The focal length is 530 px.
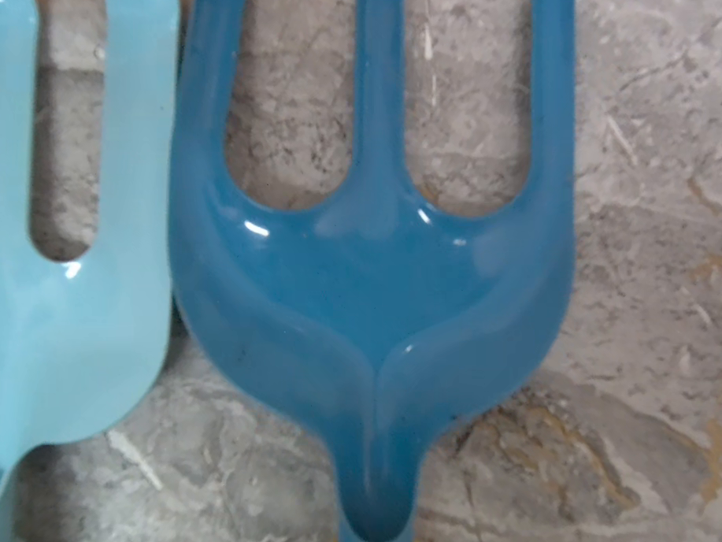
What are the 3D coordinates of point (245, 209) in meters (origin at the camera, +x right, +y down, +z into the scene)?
(-0.020, -0.009, 0.096)

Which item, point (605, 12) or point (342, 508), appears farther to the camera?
point (605, 12)

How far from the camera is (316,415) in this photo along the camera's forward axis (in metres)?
0.088

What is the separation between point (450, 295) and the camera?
9.4 cm

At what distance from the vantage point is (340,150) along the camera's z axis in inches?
4.14

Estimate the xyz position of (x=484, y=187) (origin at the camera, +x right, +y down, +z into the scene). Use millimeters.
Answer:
(24, -15, 104)

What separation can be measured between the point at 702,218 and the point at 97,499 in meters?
0.128

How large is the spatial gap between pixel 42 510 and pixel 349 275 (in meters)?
0.072

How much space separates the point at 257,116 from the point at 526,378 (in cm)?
6.9

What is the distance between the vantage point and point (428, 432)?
0.291 ft

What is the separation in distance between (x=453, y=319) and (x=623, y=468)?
0.147ft

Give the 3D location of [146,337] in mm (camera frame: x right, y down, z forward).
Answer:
(-38, 12, 95)

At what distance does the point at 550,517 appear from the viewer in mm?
97

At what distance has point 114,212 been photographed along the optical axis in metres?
0.099

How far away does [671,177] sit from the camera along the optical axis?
4.08 inches

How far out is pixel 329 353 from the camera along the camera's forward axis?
0.090 meters

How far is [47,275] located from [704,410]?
126 mm

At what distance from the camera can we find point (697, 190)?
10.3cm

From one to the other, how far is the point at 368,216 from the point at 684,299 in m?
0.064
